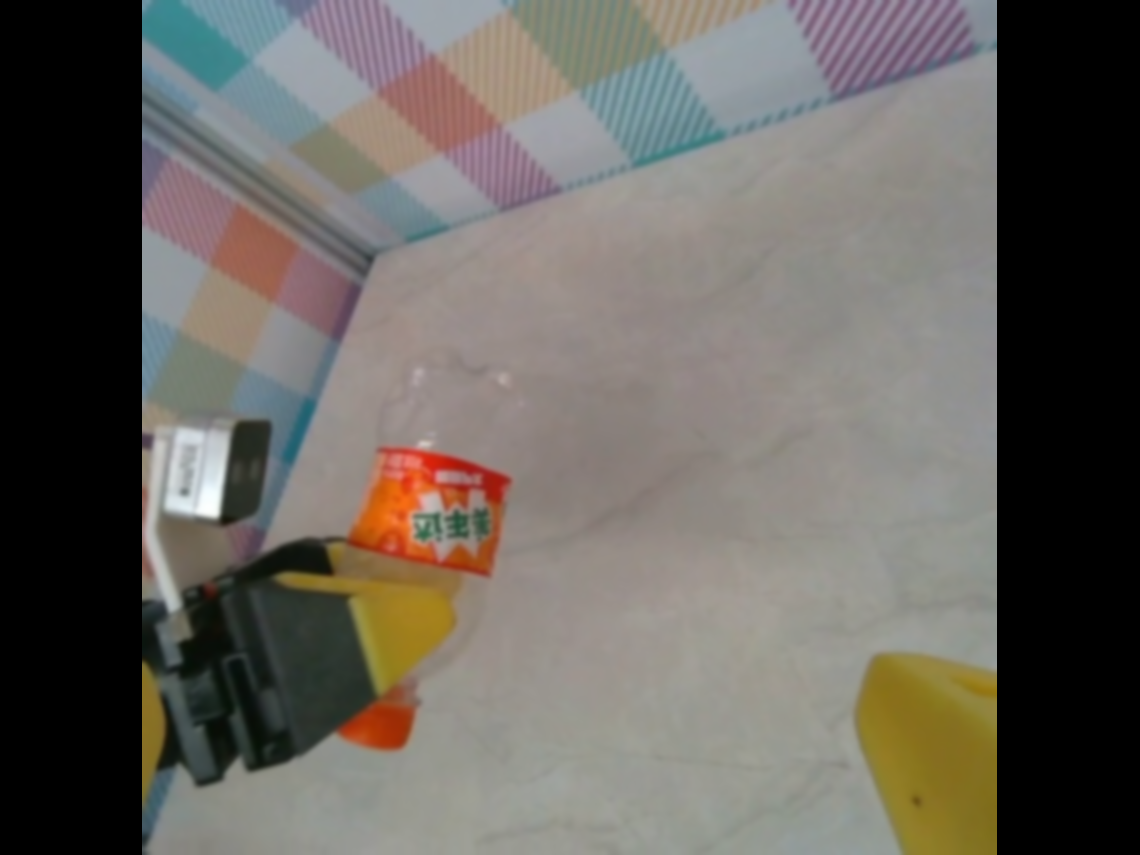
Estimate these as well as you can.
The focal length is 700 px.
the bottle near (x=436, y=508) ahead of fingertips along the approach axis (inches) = 5.9
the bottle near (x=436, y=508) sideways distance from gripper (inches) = left 0.9
